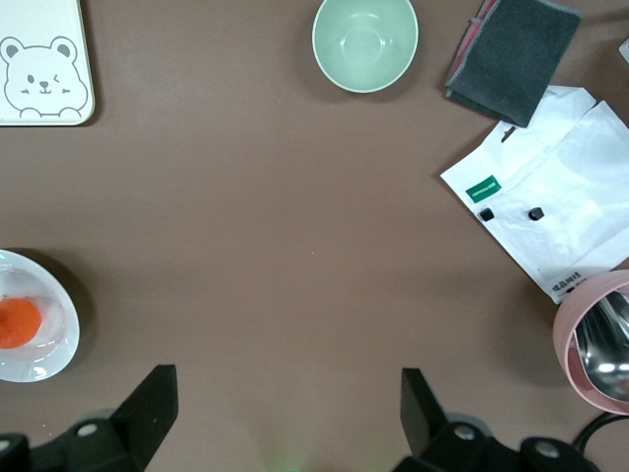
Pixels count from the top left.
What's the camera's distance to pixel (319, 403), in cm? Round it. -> 63
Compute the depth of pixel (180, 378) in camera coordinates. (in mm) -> 631
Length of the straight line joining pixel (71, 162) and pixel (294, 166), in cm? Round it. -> 32
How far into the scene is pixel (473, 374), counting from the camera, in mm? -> 599
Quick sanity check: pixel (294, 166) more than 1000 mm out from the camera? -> no
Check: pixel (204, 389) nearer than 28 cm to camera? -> no
